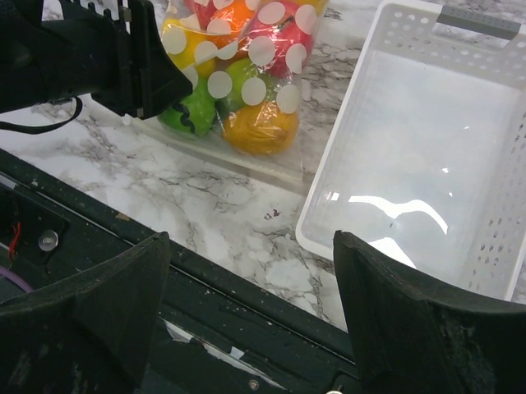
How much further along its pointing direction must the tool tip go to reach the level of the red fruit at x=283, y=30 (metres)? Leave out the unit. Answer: 0.286
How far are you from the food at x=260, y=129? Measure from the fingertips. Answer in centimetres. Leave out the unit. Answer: 23.9
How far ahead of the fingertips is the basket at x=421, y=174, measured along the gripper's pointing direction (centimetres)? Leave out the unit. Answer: 19.9
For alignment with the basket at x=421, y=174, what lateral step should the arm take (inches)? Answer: 7.9 to the right
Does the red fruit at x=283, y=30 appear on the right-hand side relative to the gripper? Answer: Yes
